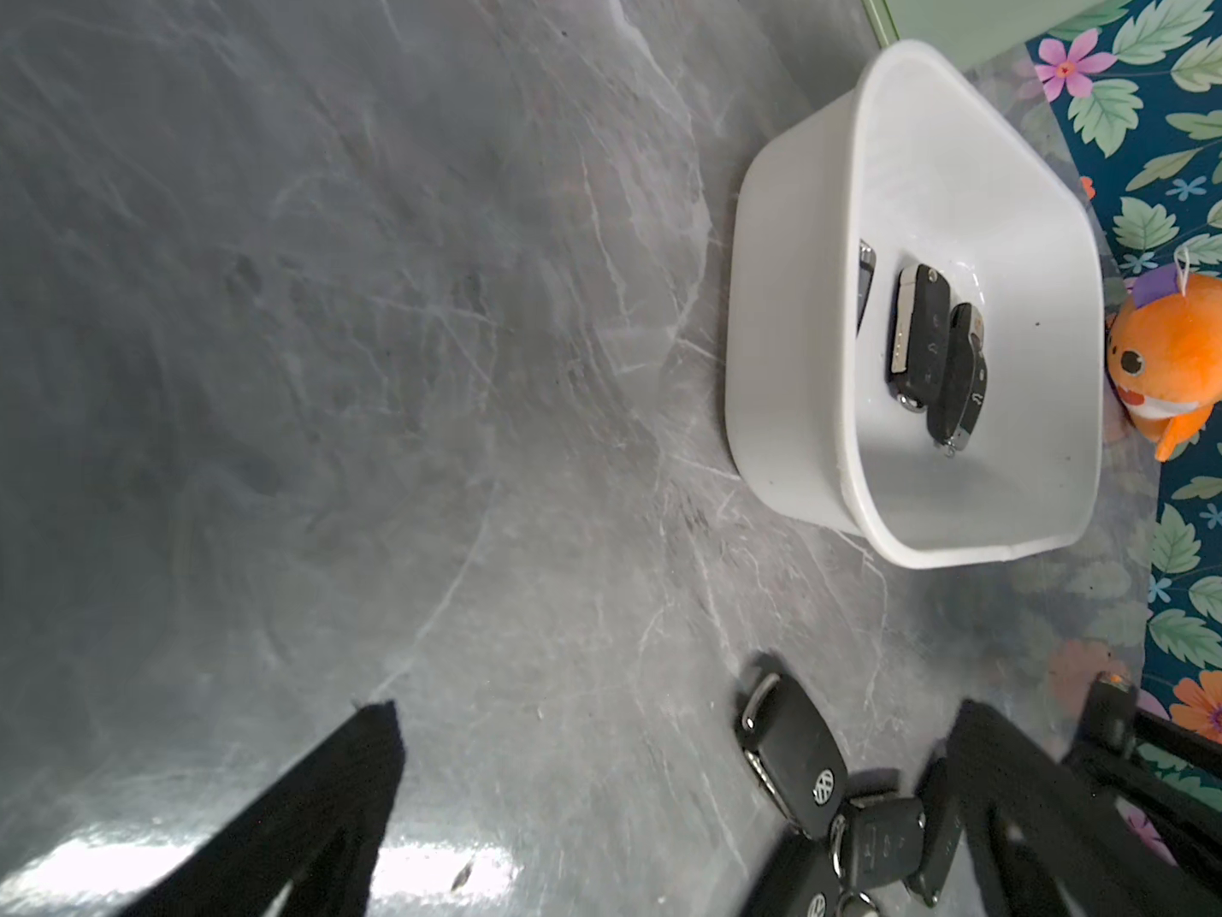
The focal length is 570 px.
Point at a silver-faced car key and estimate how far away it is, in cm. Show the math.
Position in the image: (922, 287)
Edges: (912, 409), (926, 265)
Apparent size = sqrt((926 - 912)^2 + (409 - 265)^2) = 145 px
Actual size ≈ 6.8 cm
Distance from the camera = focal length * actual size / apparent size = 570 * 6.8 / 145 = 26.7 cm
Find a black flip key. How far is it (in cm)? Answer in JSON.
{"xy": [785, 736], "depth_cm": 21.7}
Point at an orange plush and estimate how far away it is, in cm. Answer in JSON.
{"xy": [1178, 337], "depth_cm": 47.0}
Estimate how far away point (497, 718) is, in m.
0.161
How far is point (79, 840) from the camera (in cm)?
10.8
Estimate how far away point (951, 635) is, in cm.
33.7
